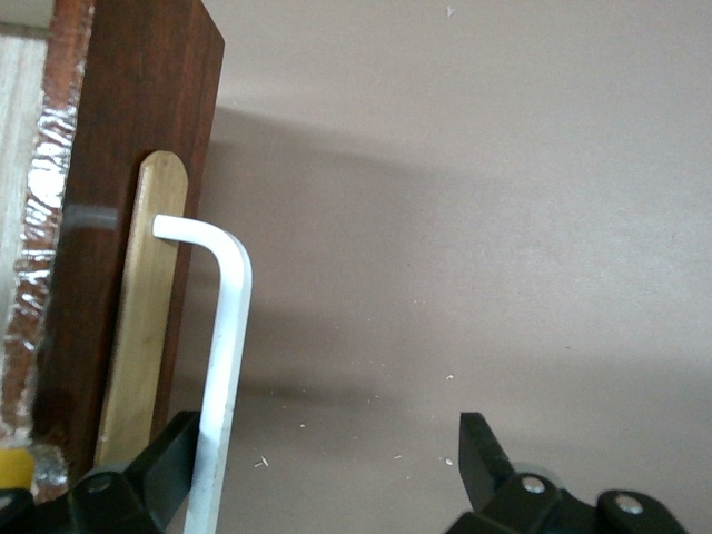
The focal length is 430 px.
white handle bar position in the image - (223,378)
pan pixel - not in frame
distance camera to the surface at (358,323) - 28.2cm
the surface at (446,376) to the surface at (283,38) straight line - 24.8cm
